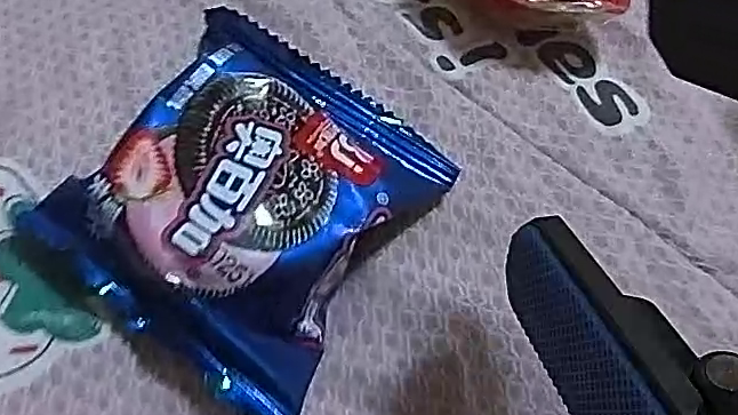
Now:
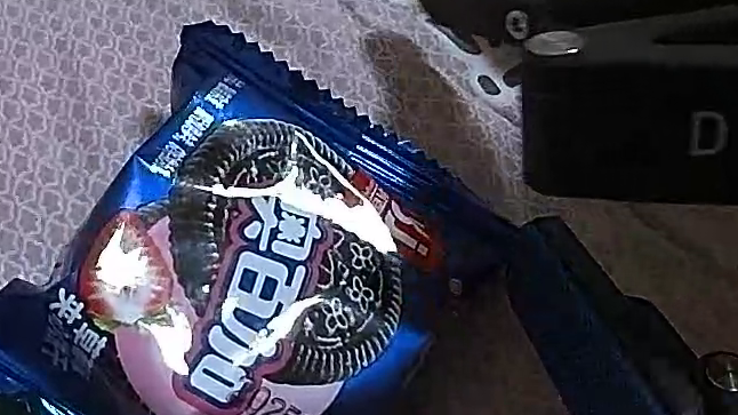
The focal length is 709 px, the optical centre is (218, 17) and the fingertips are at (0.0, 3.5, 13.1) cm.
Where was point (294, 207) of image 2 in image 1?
[265, 133]
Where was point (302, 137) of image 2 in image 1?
[278, 86]
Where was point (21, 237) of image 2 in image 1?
[77, 158]
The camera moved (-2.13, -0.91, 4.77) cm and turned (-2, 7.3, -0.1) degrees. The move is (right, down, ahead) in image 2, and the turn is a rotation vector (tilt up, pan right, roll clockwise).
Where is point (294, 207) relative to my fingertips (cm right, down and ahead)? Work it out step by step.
Match in image 1: (265, 133)
Lens distortion: small
With the camera's turn undone = (265, 133) rotated by (2, -7.3, 0.1) degrees = (174, 108)
Parallax in x = 174 − 294 = -120 px
Pixels from centre = 174 − 218 = -44 px
Depth = (focal length × move right − pixels from centre × move ahead) ÷ parallax = (709 × (-2.13) − (-44) × 4.77) ÷ (-120) = (-1510.17 − (-209.88)) ÷ (-120) = -1300.29 ÷ (-120) = 10.8 cm
Right of the camera = (x − centre x) × depth ÷ focal length = (294 − 218) × 10.8 ÷ 709 = 1.2 cm
Down from the camera = (y − centre y) × depth ÷ focal length = (207 − 17) × 10.8 ÷ 709 = 2.9 cm
From the fingertips = (right, down, depth) − fingertips = (1.2, 2.9, 10.8) − (0.0, 3.5, 13.1) = (1.2, -0.6, -2.3) cm
Would the fingertips close on that exact spot? maybe
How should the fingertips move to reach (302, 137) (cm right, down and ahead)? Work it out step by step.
Match in image 1: (278, 86)
Lens distortion: small
With the camera's turn undone = (278, 86) rotated by (2, -7.3, 0.1) degrees = (187, 61)
Parallax in x = 187 − 302 = -115 px
Pixels from centre = 187 − 218 = -31 px
Depth = (focal length × move right − pixels from centre × move ahead) ÷ parallax = (709 × (-2.13) − (-31) × 4.77) ÷ (-115) = (-1510.17 − (-147.87)) ÷ (-115) = -1362.3 ÷ (-115) = 11.8 cm
Right of the camera = (x − centre x) × depth ÷ focal length = (302 − 218) × 11.8 ÷ 709 = 1.4 cm
Down from the camera = (y − centre y) × depth ÷ focal length = (137 − 17) × 11.8 ÷ 709 = 2.0 cm
From the fingertips = (right, down, depth) − fingertips = (1.4, 2.0, 11.8) − (0.0, 3.5, 13.1) = (1.4, -1.5, -1.3) cm
Would the fingertips close on that exact spot? maybe
